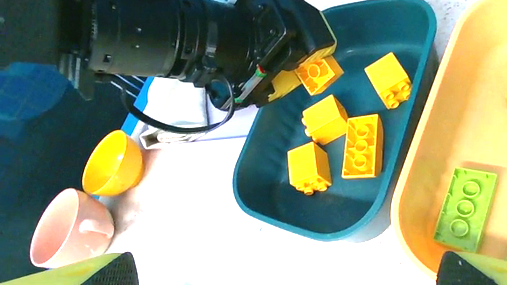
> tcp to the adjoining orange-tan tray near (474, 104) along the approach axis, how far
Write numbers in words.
Twenty-two centimetres.
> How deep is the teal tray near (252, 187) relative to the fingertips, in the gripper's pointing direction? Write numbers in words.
Twenty-three centimetres.
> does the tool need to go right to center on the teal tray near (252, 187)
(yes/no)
No.
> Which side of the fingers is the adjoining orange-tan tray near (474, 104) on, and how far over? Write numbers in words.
Right by seventeen centimetres.
